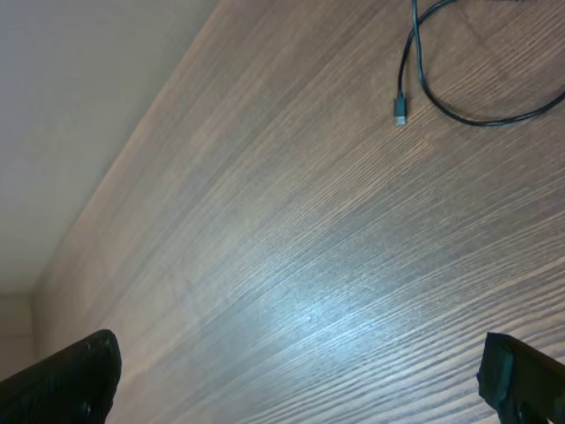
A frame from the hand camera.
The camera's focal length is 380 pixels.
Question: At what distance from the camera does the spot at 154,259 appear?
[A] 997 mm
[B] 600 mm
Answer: B

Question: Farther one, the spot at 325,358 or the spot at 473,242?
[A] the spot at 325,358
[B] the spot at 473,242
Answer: A

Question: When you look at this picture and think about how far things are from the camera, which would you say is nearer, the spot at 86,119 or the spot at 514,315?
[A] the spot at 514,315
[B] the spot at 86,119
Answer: A

